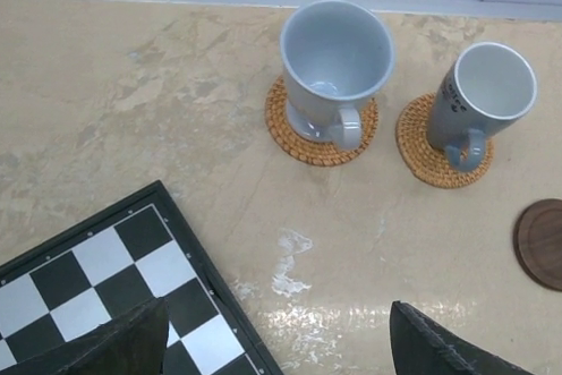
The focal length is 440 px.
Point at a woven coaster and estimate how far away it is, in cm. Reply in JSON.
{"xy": [324, 154], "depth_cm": 40.8}
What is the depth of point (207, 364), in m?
0.337
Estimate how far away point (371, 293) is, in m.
0.387
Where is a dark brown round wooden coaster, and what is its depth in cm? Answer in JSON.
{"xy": [559, 244], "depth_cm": 41.4}
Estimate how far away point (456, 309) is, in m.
0.393
